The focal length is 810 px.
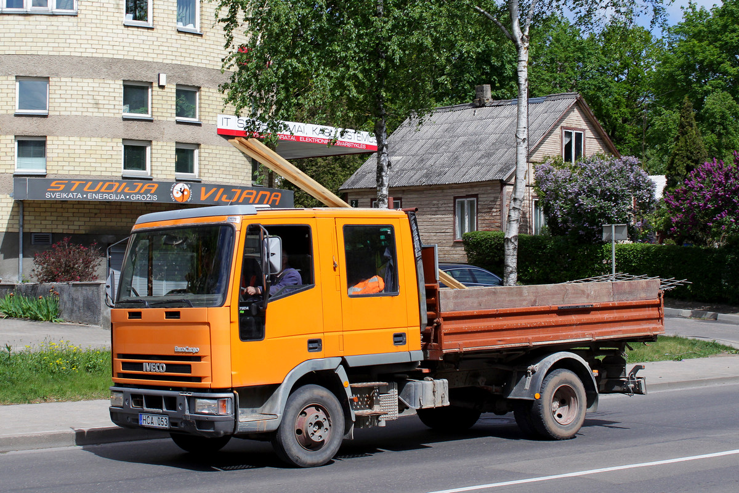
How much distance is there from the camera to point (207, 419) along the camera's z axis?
7129mm

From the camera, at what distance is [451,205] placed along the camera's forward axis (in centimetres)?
3669

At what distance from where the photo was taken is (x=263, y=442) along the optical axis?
9734 millimetres

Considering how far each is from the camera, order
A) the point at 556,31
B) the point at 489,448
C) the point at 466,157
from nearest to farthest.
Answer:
1. the point at 489,448
2. the point at 466,157
3. the point at 556,31

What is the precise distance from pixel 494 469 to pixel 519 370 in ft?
5.35

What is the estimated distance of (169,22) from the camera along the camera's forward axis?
87.5ft

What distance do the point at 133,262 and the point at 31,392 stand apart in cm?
442

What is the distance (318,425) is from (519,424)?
2824 millimetres

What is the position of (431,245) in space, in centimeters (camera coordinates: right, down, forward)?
(66, -1, 861)

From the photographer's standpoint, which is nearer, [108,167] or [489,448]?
[489,448]

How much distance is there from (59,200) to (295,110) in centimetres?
993

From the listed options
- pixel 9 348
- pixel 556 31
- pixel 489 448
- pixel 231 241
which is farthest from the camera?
pixel 556 31

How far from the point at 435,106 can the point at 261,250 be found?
1429 cm

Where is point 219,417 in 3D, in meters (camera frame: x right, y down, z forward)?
(-1.32, 1.51, 7.11)

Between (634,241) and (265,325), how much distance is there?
26143 mm

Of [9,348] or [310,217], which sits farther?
[9,348]

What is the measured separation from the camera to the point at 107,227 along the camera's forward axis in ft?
86.4

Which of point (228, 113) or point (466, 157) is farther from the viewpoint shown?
point (466, 157)

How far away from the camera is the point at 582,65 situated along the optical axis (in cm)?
5200

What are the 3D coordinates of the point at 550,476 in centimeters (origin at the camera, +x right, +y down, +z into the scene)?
(166, 211, 739)

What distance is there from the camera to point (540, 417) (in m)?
9.09

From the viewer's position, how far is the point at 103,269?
26.1 m

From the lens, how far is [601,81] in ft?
171
